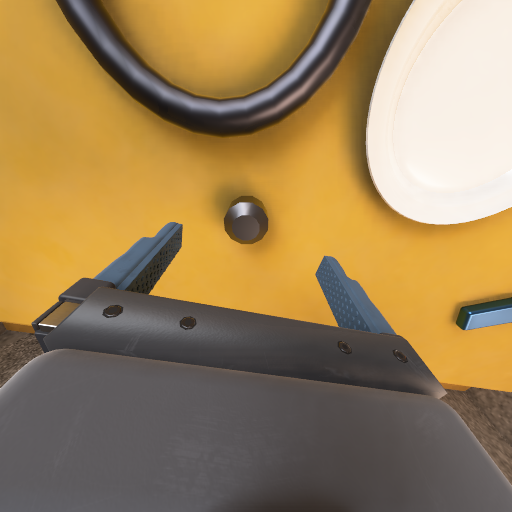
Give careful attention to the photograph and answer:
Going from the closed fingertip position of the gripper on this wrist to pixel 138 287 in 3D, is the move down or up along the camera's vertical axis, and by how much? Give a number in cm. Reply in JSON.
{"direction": "down", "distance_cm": 1.8}

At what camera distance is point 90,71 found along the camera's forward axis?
0.485 feet

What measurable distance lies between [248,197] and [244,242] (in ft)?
0.147

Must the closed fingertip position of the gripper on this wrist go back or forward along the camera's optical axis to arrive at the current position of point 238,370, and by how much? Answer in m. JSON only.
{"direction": "back", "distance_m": 0.102}

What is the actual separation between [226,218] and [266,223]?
0.125 feet

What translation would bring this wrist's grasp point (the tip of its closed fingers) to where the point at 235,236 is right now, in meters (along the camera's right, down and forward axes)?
(-0.018, -0.015, 0.030)

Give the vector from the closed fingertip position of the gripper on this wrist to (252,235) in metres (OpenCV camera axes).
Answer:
(-0.002, -0.016, 0.029)

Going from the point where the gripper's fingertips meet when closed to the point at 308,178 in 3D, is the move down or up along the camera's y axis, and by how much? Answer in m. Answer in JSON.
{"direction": "up", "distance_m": 0.072}

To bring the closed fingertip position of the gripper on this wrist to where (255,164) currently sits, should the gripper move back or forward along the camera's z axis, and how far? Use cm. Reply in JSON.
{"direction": "forward", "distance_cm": 2.9}

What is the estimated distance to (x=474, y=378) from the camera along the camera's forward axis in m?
0.381

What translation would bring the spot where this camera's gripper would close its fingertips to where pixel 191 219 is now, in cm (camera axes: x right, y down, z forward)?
(-6.9, -3.6, 5.7)

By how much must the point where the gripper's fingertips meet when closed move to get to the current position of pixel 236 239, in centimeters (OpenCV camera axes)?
(-1.8, -1.2, 3.6)

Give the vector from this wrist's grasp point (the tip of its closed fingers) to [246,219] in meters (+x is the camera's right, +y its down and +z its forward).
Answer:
(-0.007, -0.029, 0.021)

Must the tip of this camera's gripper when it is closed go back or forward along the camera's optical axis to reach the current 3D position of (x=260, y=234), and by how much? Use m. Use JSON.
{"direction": "forward", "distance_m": 0.033}

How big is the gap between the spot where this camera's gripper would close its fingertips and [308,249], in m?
0.100

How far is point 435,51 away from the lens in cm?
14.0

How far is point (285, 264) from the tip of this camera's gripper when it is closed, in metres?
0.096

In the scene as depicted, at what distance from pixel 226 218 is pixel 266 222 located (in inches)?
1.49

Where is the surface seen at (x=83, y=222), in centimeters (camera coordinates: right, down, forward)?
(-18.8, -3.7, 21.0)

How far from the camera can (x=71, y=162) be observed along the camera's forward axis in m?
0.180
